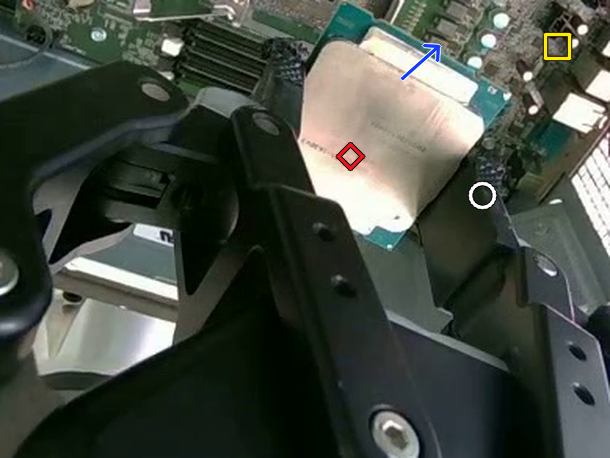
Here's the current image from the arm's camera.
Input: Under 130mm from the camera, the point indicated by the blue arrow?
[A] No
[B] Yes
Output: [A]
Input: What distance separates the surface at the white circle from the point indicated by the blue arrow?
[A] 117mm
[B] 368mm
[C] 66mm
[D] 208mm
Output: [D]
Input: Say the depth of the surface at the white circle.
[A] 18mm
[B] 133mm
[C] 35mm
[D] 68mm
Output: [B]
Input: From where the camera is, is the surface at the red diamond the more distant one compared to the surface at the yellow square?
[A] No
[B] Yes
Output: [A]
